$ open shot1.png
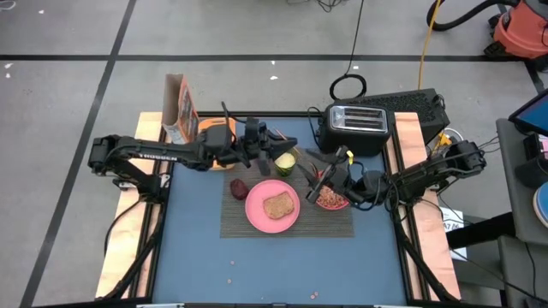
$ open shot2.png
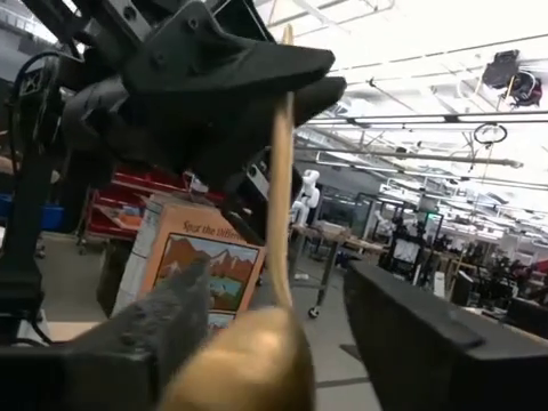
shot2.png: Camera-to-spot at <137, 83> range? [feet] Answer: The depth of the spot at <137, 83> is 0.5 feet.
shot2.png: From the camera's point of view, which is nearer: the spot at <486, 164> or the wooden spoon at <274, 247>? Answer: Looking at the spot at <486, 164> and the wooden spoon at <274, 247>, what sits nearer the lens is the wooden spoon at <274, 247>.
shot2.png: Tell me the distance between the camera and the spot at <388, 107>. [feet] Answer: The spot at <388, 107> sits 16.3 feet from the camera.
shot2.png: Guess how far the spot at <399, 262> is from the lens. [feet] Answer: From the lens, the spot at <399, 262> is about 18.2 feet away.
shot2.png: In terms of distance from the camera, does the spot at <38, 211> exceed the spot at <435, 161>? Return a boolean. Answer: False
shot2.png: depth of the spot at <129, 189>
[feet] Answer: From where the picture was taken, the spot at <129, 189> is about 12.9 feet away.
